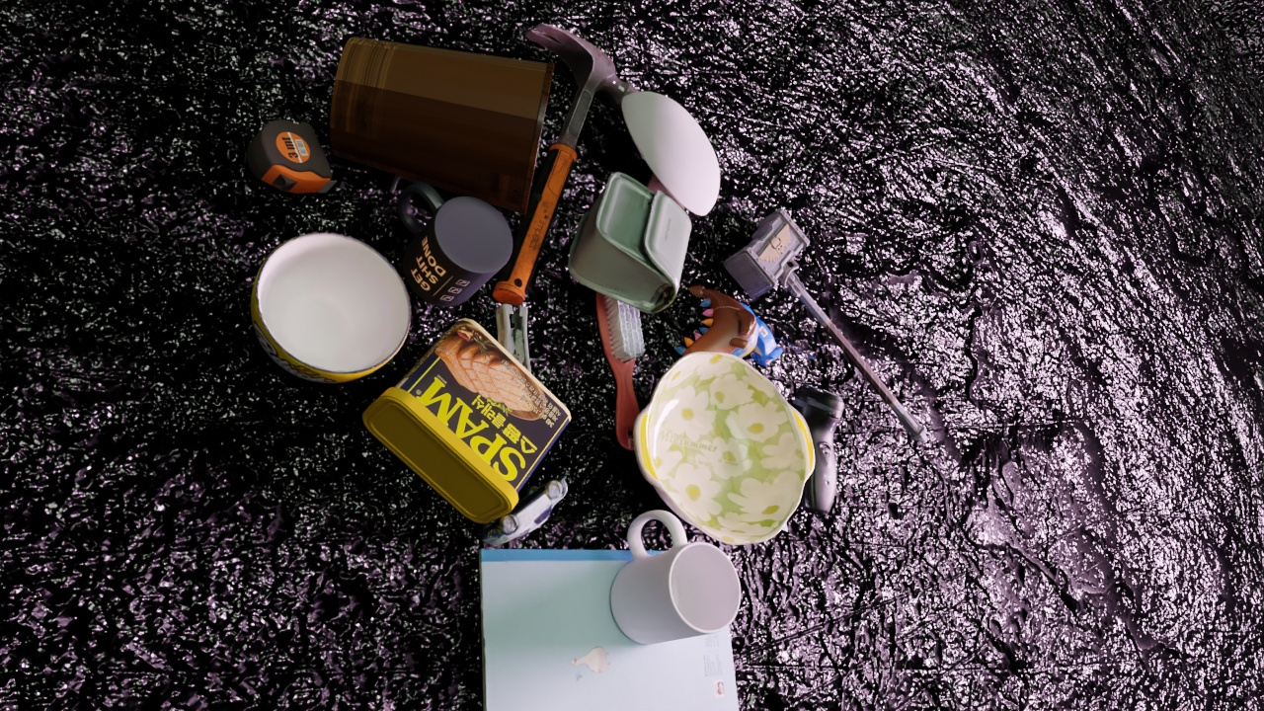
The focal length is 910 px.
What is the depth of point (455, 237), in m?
0.75
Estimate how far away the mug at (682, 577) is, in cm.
77.9
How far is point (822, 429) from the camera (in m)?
0.94
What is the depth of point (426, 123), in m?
0.71
